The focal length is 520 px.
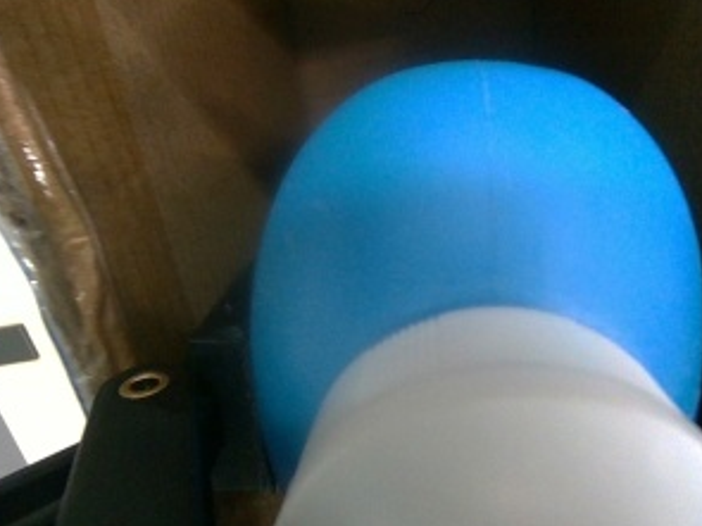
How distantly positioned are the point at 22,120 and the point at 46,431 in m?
0.301

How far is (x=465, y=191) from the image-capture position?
7.1 cm

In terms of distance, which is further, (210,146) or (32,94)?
(210,146)

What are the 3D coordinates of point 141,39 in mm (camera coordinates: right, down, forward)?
(-33, -35, 85)

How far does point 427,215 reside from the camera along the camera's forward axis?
71mm

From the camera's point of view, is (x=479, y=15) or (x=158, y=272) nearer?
(x=158, y=272)

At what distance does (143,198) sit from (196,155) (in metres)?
0.023

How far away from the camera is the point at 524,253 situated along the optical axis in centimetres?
6.9

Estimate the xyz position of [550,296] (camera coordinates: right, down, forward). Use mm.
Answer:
(27, 5, 68)

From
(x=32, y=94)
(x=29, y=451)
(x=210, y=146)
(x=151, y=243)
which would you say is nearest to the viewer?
(x=32, y=94)

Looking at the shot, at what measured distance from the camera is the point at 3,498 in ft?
0.241

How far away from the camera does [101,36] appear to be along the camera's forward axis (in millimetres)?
74

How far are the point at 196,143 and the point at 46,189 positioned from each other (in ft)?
0.141

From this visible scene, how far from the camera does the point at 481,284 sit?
69mm

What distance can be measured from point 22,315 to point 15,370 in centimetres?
3.5

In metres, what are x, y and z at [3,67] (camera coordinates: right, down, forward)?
(-0.035, -0.020, 0.056)

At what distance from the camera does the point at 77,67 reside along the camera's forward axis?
0.068 m

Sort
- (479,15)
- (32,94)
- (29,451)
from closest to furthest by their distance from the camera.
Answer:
(32,94) < (479,15) < (29,451)

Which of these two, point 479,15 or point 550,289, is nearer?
point 550,289

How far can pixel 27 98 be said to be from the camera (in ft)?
0.192

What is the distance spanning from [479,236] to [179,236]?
0.050m

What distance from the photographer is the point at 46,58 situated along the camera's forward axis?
62 millimetres

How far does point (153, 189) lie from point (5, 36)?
0.029m
